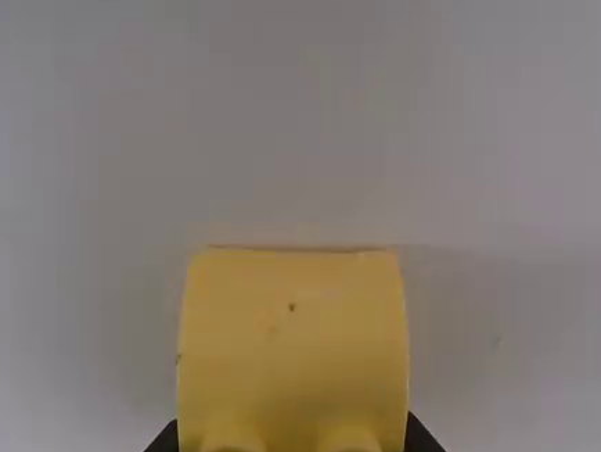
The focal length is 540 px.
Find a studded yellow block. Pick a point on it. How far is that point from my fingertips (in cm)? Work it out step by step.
Where the fingertips would meet: pixel (290, 445), depth ≈ 9.5 cm
Studded yellow block: pixel (292, 361), depth ≈ 7.4 cm
Forward = object depth - fingertip depth = 7.4 - 9.5 = -2.1 cm
Right of the fingertips ≈ 0.0 cm
Down from the fingertips ≈ -1.9 cm
Straight-line distance = sqrt(forward^2 + right^2 + down^2) = sqrt((-2.1)^2 + 0.0^2 + (-1.9)^2) = 2.8 cm
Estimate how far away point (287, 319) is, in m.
0.075
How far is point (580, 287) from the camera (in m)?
0.095
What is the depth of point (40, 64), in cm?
7.5
